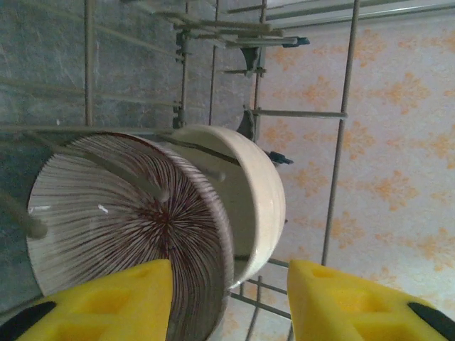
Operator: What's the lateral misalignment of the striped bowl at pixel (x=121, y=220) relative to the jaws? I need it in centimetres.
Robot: 6.7 cm to the left
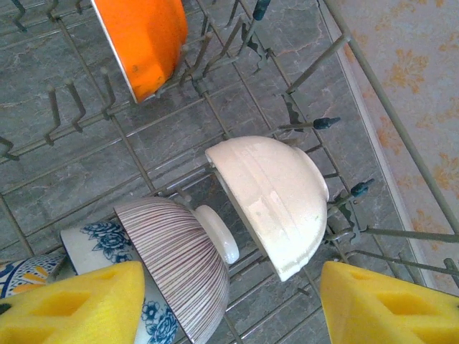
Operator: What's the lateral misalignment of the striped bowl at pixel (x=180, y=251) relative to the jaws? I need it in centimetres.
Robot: 3.0 cm to the left
